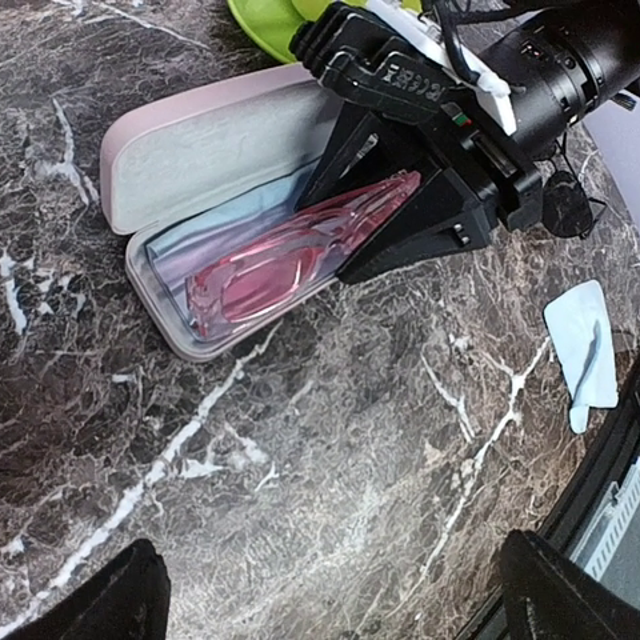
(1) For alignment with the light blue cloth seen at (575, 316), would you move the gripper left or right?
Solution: Right.
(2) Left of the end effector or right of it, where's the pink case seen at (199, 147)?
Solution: Left.
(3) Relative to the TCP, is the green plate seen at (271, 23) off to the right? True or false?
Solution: False.
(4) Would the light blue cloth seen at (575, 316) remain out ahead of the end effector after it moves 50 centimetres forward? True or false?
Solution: False.
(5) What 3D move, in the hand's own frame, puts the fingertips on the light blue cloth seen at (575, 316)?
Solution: Right: 233 millimetres, then down: 68 millimetres, then forward: 300 millimetres.
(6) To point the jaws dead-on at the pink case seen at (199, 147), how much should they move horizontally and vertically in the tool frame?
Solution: Left: 55 millimetres, then up: 82 millimetres.
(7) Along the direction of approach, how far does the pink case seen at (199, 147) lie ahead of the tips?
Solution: 124 millimetres.
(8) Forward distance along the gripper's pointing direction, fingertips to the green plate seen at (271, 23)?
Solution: 277 millimetres.
